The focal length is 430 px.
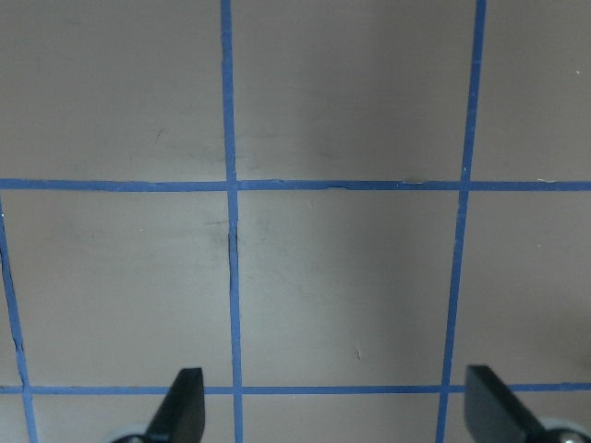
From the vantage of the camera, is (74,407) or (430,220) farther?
(74,407)

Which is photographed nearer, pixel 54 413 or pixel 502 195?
pixel 502 195

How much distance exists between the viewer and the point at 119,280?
45.8 centimetres

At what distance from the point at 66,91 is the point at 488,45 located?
411 millimetres

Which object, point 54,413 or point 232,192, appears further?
point 54,413

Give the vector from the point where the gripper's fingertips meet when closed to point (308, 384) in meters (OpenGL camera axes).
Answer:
(-0.001, -0.130, -0.332)

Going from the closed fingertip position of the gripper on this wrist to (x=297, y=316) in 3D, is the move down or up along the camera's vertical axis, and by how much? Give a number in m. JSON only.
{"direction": "down", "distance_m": 0.047}

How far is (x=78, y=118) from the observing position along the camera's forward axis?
0.419 m

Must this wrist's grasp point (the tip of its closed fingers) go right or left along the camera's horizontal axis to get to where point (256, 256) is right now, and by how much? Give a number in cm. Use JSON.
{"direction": "left", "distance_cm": 5.8}

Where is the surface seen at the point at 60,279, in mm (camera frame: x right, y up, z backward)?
(-256, -63, -456)

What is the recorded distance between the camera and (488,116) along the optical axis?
0.427m

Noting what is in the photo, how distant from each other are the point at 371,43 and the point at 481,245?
0.238 meters

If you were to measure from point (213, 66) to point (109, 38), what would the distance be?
0.101m

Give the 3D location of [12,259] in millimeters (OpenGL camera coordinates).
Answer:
(-304, -42, -451)

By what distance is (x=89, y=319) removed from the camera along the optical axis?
46.8 centimetres

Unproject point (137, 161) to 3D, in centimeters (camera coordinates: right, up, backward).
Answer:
(-16.4, 5.9, -43.0)

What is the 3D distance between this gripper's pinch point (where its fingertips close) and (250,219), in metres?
0.299

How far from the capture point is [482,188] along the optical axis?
44.4 centimetres

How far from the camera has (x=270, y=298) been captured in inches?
18.38

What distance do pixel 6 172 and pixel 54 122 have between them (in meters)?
0.074

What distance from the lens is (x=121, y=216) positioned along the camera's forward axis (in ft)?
1.452

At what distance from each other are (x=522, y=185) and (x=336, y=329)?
9.84 inches

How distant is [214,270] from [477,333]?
302 millimetres

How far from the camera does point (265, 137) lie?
1.402 ft

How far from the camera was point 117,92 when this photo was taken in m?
0.415
